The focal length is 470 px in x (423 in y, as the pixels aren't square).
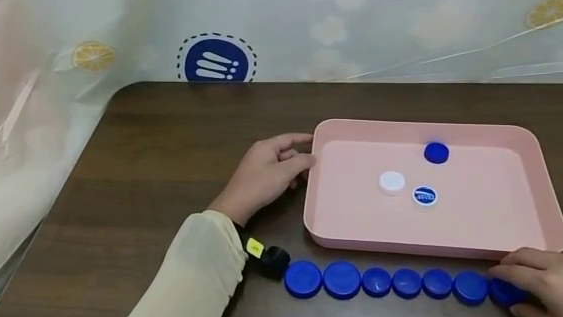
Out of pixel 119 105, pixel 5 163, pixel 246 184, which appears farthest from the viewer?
pixel 119 105

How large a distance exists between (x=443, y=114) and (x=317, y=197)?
0.232 m

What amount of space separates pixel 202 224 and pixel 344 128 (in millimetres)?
252

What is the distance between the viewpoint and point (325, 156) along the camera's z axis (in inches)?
24.19

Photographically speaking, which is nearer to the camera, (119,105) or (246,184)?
(246,184)

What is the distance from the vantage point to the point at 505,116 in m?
0.639

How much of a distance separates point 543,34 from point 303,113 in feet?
1.138

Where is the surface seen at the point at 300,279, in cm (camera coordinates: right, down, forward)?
(2.0, 13.8, 51.4)

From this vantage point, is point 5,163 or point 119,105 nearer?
point 5,163

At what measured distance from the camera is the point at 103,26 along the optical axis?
598 mm

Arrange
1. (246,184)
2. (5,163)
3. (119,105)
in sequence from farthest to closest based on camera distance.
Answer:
(119,105) > (5,163) > (246,184)

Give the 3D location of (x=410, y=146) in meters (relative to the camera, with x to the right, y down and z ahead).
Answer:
(0.169, -0.018, 0.613)

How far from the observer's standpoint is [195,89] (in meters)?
0.766

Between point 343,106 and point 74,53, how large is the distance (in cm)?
38.4

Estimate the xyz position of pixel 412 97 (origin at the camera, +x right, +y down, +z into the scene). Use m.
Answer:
(0.196, -0.100, 0.689)

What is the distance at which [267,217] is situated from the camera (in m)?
0.563

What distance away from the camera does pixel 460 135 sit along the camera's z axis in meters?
0.617

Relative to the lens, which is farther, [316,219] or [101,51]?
[101,51]

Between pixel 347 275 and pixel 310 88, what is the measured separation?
1.124 feet

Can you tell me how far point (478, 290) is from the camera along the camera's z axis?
1.586ft

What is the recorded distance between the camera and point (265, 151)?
54.8 centimetres

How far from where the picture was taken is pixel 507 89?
2.274ft

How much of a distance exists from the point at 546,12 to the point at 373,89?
0.849 ft
